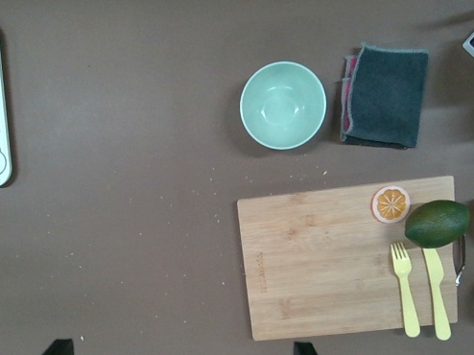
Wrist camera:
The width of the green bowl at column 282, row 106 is 12.0 cm.
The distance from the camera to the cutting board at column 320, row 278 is 59.4 cm.
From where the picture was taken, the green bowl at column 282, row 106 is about 55.6 cm away.
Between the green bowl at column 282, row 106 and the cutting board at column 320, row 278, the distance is 27.7 cm.
